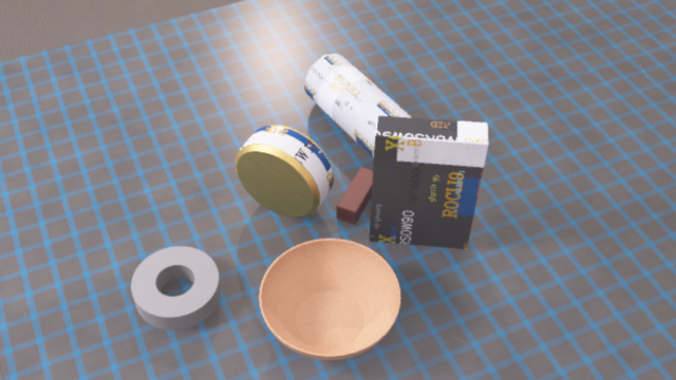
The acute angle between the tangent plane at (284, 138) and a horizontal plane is 3°.
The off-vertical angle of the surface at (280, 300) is 43°.
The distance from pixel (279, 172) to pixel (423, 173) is 4.9 inches.
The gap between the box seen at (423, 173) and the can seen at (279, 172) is 1.4 inches.
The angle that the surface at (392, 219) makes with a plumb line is 0°.
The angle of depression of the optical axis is 48°.
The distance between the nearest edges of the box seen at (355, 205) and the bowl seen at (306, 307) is 2.0 inches.
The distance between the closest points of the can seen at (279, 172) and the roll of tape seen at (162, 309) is 3.0 inches.
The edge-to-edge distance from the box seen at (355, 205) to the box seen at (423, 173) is 0.4 inches.
